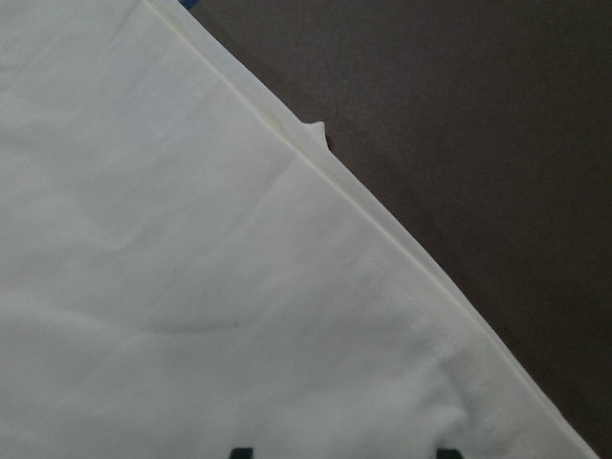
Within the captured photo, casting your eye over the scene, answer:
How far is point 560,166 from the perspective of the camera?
0.17 m

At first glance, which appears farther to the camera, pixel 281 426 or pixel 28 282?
pixel 28 282

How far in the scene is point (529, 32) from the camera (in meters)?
0.19

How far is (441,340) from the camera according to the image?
0.533 ft

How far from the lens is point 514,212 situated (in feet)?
0.56

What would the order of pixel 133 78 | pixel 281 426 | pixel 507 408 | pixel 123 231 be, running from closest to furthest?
pixel 507 408 → pixel 281 426 → pixel 123 231 → pixel 133 78

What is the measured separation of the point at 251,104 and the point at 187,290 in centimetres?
9.7

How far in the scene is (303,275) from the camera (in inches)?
7.33

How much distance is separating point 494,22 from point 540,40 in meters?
0.02

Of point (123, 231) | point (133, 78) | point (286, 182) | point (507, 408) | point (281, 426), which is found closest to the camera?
point (507, 408)

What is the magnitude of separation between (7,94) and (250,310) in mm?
241

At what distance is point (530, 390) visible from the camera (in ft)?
0.49

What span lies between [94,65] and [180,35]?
0.06 meters

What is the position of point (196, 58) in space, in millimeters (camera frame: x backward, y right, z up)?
(-246, -62, 94)

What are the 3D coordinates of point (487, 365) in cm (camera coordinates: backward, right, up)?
(-15.6, 6.3, -4.9)

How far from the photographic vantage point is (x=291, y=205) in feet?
0.65

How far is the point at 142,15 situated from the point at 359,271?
8.46 inches

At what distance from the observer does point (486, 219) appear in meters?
0.17

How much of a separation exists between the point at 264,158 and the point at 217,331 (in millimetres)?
82

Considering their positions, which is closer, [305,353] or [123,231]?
[305,353]

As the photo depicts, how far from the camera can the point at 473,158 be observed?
183mm

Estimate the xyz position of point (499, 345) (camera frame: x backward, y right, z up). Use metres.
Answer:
(-0.157, 0.068, -0.042)
